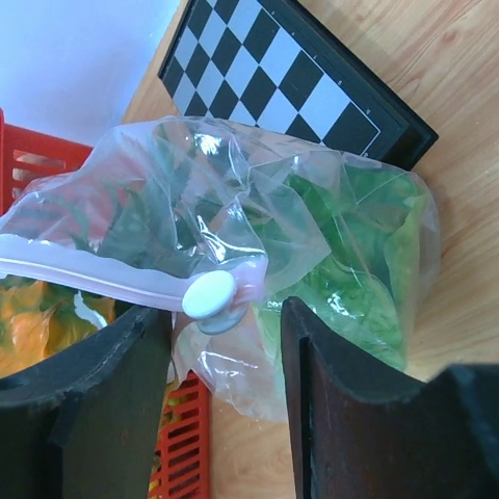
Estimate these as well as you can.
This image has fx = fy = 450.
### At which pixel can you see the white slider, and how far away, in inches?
(210, 297), 5.1 in

